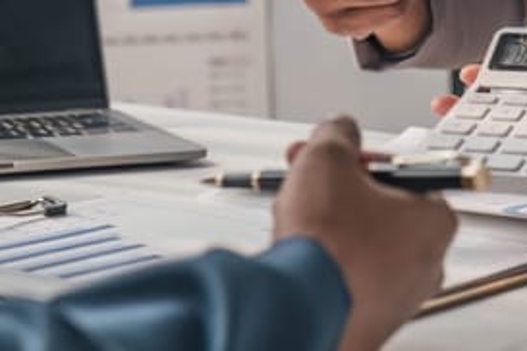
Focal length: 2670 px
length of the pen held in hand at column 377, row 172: 0.13 metres
